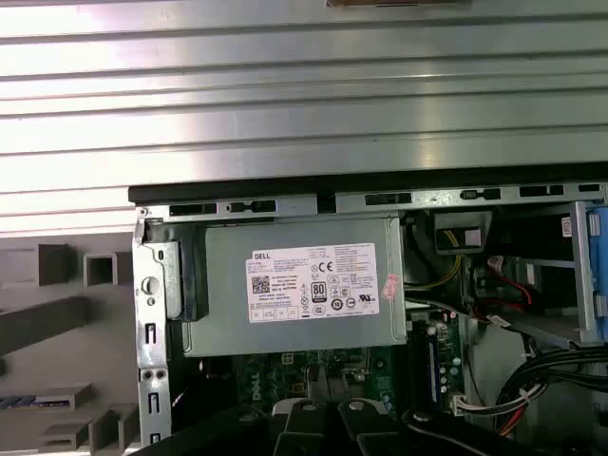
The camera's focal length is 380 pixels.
Please report the distance between the lens and pixel (184,74). Answer: I'd estimate 15.2 inches.
Of the power supply located at (299,284) and pixel (248,415), which sits deeper in the scene? Answer: The power supply located at (299,284), it's more distant.
Please tell me the depth of pixel (438,274) as seen from the camera. Answer: Its depth is about 14.9 inches.
Verify: pixel (102,366) has smaller depth from the camera than pixel (290,187). Answer: No
How far back from the lens is pixel (436,187)? Answer: 8.6 inches from the camera.
